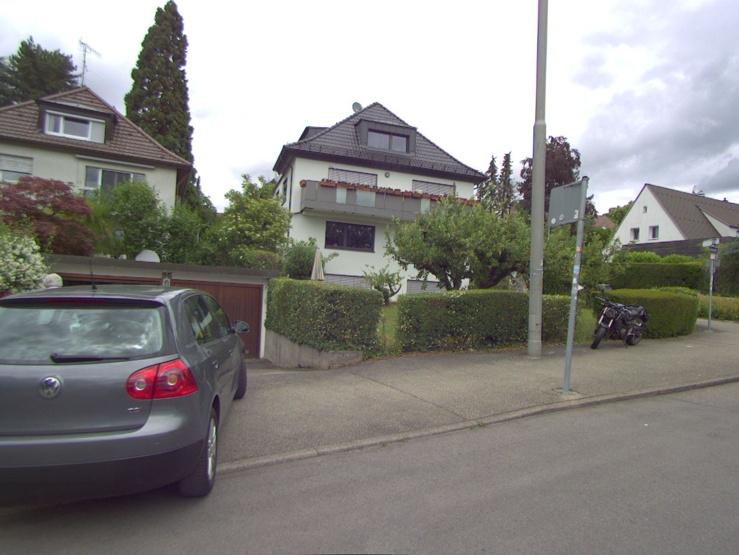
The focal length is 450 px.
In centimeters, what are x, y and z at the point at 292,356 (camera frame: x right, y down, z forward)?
(-176, 172, 1026)

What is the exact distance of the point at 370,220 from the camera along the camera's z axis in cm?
2517

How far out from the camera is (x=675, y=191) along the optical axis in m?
49.9

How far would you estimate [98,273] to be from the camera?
11.2 m

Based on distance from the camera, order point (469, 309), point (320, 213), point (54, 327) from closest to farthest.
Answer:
point (54, 327), point (469, 309), point (320, 213)

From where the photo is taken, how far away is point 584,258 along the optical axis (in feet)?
48.0

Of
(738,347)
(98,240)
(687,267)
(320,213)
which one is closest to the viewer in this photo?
(738,347)

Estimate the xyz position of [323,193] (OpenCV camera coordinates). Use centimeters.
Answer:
(-234, -408, 2288)

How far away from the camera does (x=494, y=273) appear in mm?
14149

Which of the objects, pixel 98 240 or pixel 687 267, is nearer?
pixel 98 240

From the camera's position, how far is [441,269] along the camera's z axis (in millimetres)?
15320

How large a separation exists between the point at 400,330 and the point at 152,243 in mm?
12057

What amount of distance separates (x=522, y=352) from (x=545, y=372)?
1.81m

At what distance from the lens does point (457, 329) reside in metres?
9.72

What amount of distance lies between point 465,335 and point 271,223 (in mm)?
9375

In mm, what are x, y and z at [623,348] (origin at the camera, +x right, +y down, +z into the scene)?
(5447, 1471, 9899)

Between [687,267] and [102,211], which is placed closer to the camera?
[102,211]

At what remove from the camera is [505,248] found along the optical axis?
12.6m

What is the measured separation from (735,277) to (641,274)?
5.99 meters

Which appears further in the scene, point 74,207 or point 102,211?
point 102,211

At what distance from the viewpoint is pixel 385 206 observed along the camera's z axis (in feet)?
82.9

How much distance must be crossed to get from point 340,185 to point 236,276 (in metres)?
11.5

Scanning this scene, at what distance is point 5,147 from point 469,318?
2329 centimetres
